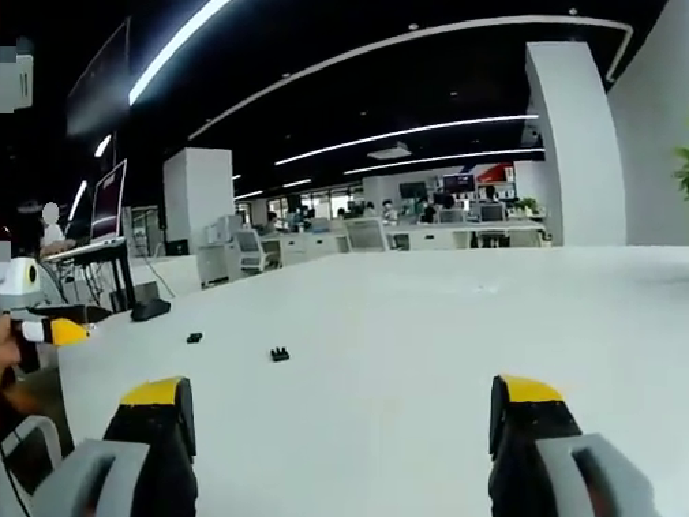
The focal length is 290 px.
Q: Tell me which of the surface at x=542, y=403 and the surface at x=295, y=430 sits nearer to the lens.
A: the surface at x=542, y=403
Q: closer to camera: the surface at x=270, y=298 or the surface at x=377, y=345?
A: the surface at x=377, y=345
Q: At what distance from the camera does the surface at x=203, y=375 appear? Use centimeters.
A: about 28.4 centimeters
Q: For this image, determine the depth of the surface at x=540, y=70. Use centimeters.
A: about 217.1 centimeters
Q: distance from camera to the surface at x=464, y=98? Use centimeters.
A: about 376.5 centimeters
